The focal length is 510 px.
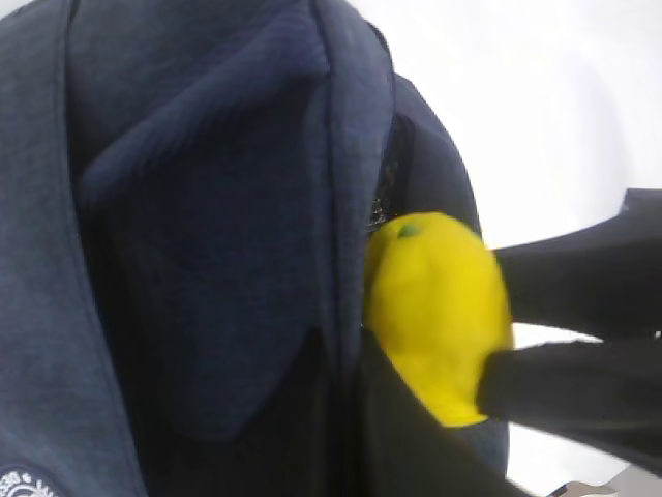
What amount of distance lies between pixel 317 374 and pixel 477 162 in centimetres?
35.8

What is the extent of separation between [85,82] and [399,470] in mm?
91

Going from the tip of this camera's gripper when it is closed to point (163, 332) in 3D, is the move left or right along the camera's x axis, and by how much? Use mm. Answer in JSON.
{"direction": "left", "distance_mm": 40}

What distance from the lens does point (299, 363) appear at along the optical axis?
98 millimetres

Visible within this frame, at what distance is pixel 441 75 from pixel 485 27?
3.06 inches

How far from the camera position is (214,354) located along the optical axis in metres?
0.116

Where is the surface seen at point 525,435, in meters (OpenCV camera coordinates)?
(0.164, 0.172, 0.433)

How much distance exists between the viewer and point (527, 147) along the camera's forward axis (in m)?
0.457

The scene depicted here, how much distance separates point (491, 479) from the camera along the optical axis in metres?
0.064

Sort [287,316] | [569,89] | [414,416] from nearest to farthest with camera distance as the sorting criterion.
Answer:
[414,416]
[287,316]
[569,89]

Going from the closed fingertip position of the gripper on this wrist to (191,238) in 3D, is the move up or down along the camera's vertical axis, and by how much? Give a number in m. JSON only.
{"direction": "up", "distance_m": 0.030}

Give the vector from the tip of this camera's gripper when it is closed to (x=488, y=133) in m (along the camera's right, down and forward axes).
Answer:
(0.131, -0.115, 0.312)

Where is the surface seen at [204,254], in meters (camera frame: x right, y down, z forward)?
(-0.027, 0.005, 0.110)

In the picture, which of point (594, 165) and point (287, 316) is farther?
point (594, 165)

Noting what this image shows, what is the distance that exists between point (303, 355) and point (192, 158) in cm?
4.5

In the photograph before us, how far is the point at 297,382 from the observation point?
9.1 cm

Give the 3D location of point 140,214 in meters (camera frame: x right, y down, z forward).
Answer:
(-0.040, -0.004, 0.107)

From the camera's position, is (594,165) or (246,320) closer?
(246,320)

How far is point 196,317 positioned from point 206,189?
1.18 inches

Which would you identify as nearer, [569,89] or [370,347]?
[370,347]

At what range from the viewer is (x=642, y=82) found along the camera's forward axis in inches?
22.15

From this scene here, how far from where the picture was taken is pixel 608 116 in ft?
1.713

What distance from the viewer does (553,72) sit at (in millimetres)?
487

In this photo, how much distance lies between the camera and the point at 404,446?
0.237 feet

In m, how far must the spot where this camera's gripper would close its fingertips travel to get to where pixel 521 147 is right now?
0.387

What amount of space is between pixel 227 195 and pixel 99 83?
0.033m

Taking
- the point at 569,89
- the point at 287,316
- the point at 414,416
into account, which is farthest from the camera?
the point at 569,89
